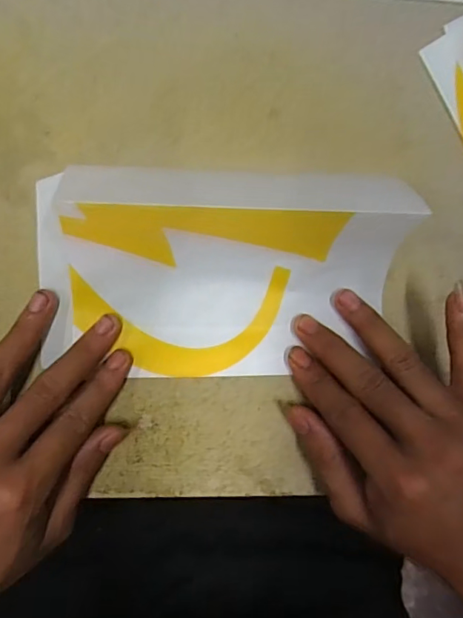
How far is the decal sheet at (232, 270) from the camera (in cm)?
25.9
